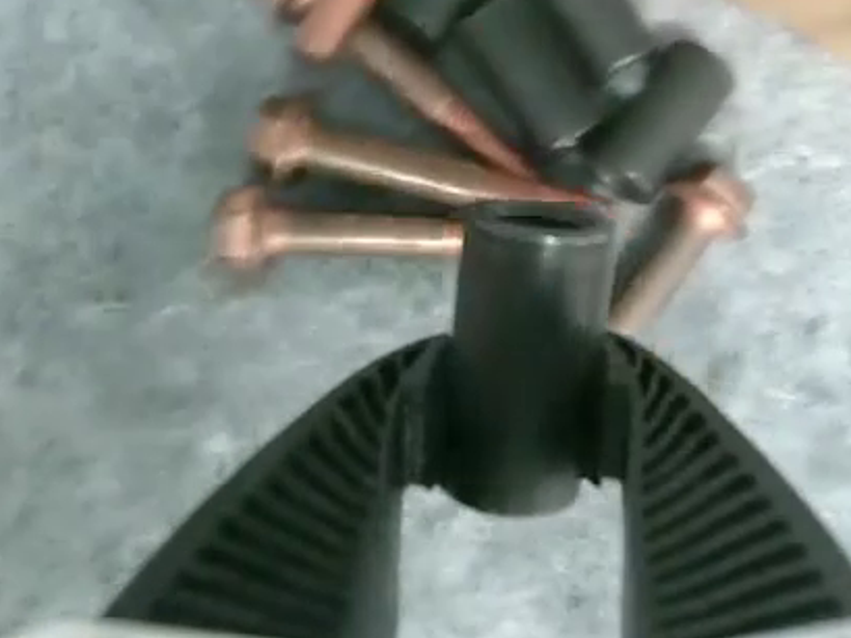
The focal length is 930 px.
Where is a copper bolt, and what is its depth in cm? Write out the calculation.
Pixel: (715, 196)
Opposite edges: (621, 293), (737, 179)
Apparent span = sqrt((737 - 621)**2 + (293 - 179)**2) = 163 px
Actual span ~ 3.4 cm
Distance = focal length * actual span / apparent span = 930 * 3.4 / 163 = 19.4 cm
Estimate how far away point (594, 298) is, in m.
0.118
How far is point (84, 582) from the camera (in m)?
0.175
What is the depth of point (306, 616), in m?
0.081
